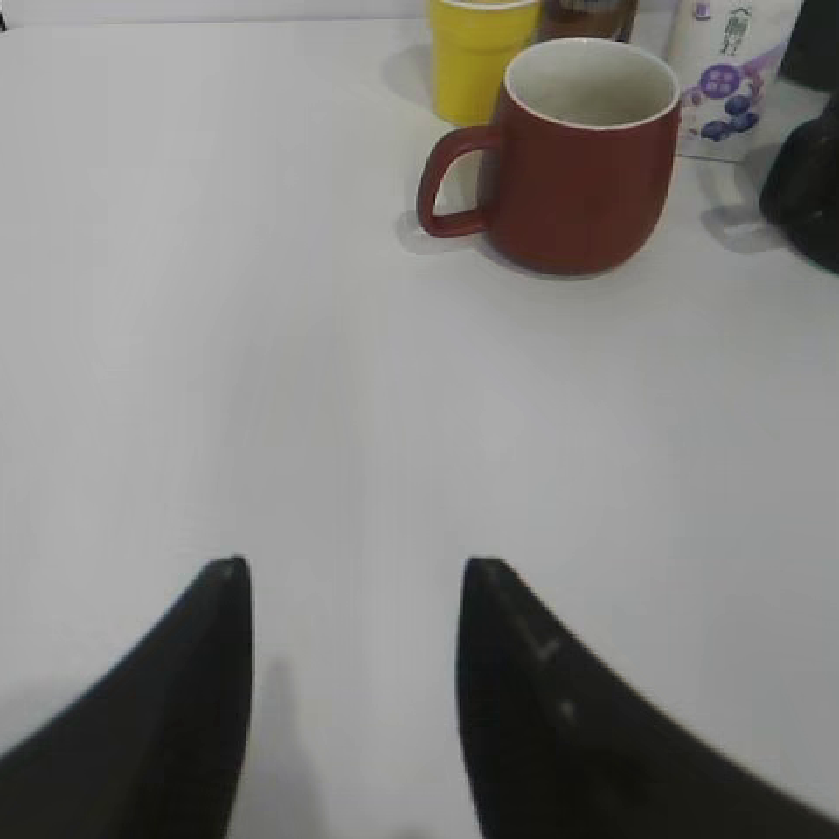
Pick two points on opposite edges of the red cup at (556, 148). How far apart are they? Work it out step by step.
Real size: about 11.2 cm
Endpoints: (519, 262), (593, 39)
Size in pixels = sqrt((593 - 519)^2 + (262 - 39)^2) = 235 px
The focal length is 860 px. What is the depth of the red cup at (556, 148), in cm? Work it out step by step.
Distance = focal length * real size / size in pixels = 860 * 11.2 / 235 = 41.0 cm
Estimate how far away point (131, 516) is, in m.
0.336
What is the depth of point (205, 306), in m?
0.414
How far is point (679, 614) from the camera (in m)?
0.302
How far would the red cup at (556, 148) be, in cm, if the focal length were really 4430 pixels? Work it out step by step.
Distance = focal length * real size / size in pixels = 4430 * 11.2 / 235 = 211.1 cm
